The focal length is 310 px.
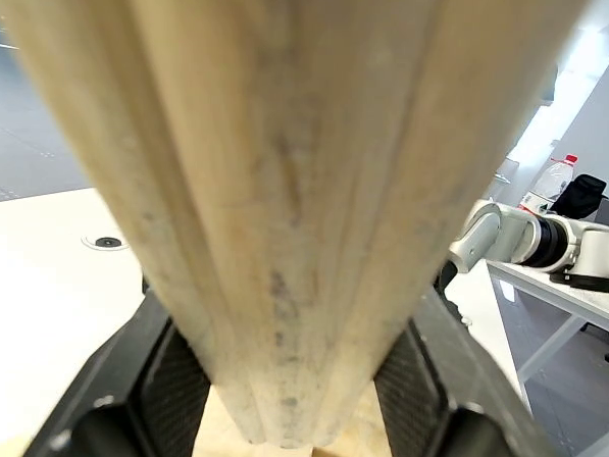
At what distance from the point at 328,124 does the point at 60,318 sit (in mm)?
351

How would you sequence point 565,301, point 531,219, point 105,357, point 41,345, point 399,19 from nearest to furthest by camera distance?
point 399,19
point 105,357
point 41,345
point 531,219
point 565,301

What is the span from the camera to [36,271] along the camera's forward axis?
31.8 centimetres

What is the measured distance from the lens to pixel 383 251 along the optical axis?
0.045 meters

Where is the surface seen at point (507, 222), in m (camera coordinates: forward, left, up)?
(0.339, -0.219, 0.005)

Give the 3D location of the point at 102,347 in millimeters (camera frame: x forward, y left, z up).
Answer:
(56, 38, -22)

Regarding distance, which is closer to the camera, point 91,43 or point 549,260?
point 91,43

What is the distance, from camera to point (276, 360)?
2.38 inches

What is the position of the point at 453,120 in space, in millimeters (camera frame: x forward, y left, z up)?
(34, -16, 11)

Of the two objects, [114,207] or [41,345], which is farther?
[41,345]

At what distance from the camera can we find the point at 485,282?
69.6 centimetres

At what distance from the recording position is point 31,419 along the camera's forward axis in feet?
0.665

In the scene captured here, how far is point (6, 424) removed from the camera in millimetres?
195

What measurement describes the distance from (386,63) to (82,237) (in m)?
0.464

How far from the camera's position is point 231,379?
0.223 feet

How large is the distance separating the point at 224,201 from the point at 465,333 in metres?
0.052

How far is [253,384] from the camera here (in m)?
0.068

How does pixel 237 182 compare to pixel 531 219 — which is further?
pixel 531 219

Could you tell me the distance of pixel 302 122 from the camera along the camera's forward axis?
0.033m

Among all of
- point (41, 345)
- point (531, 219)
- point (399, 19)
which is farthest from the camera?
point (531, 219)

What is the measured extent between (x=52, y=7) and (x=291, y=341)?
5.4 cm
